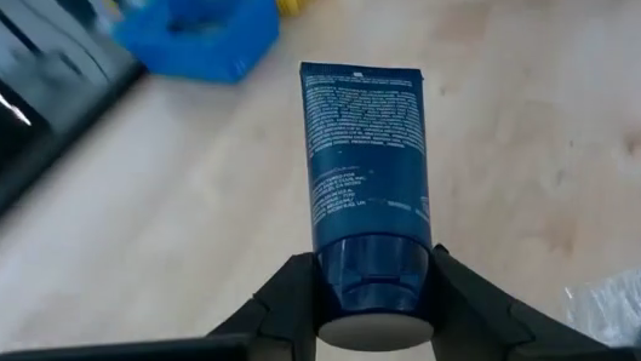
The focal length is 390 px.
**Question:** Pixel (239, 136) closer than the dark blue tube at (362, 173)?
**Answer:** no

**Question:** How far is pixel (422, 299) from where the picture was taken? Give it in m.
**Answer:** About 0.084 m.

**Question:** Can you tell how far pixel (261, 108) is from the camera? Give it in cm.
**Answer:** 35.9 cm, roughly.

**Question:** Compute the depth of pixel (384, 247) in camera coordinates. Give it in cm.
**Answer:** I'd say 8.6 cm.

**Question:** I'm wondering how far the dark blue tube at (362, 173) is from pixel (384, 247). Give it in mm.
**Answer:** Straight line: 19 mm.

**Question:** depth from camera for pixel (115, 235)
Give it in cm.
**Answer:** About 31.3 cm from the camera.

